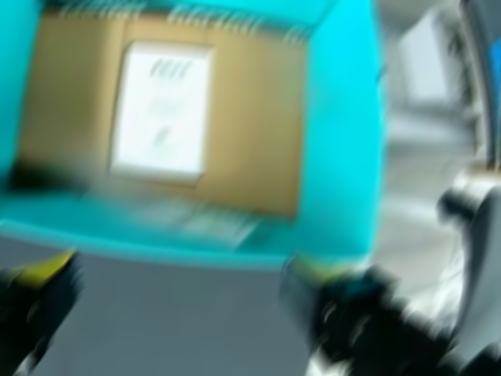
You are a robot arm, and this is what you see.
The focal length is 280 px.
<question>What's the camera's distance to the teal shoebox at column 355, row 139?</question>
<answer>Approximately 26.4cm</answer>
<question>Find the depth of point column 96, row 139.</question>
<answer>Approximately 30.2cm</answer>
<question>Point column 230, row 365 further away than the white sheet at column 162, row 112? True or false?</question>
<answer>True</answer>
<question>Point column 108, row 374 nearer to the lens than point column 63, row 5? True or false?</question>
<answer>False</answer>
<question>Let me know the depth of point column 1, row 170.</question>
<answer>Approximately 24.1cm</answer>
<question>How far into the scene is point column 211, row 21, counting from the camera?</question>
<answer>Approximately 31.9cm</answer>
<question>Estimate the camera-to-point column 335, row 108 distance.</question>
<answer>Approximately 29.9cm</answer>
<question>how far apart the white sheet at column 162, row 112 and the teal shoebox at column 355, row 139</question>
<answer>Approximately 22.3cm</answer>
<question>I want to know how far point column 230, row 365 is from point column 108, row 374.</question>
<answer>Approximately 19.7cm</answer>
